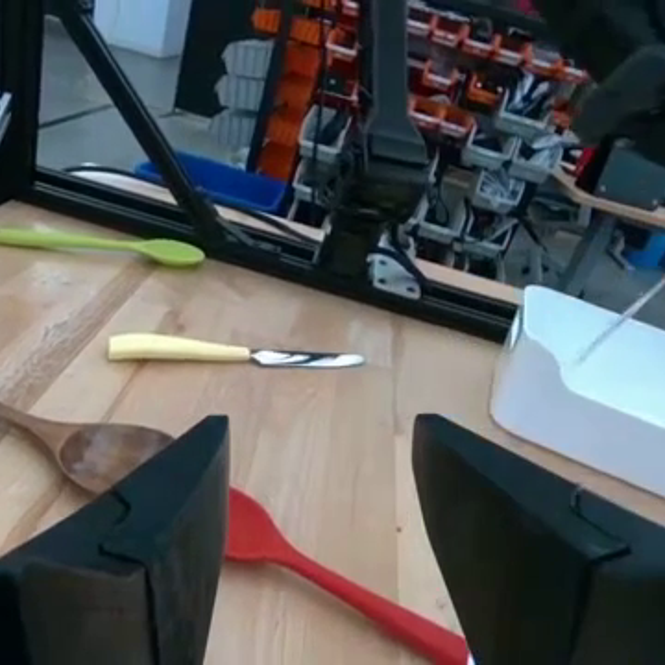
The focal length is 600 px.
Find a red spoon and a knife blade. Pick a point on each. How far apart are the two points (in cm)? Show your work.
Red spoon: at (255, 544), depth ≈ 30.7 cm
Knife blade: at (137, 344), depth ≈ 44.0 cm
Gap across the image ≈ 13.4 cm
Depth gap = 44.0 - 30.7 = 13.3 cm
Total distance = √(gap across the image² + depth gap²) = √(13.4² + 13.3²) = 18.9 cm
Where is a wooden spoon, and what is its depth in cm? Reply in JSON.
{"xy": [100, 451], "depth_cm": 33.1}
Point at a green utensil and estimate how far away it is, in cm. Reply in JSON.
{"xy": [170, 252], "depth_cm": 58.5}
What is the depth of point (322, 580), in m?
0.298
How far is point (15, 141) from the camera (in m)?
0.605
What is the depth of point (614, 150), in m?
1.891
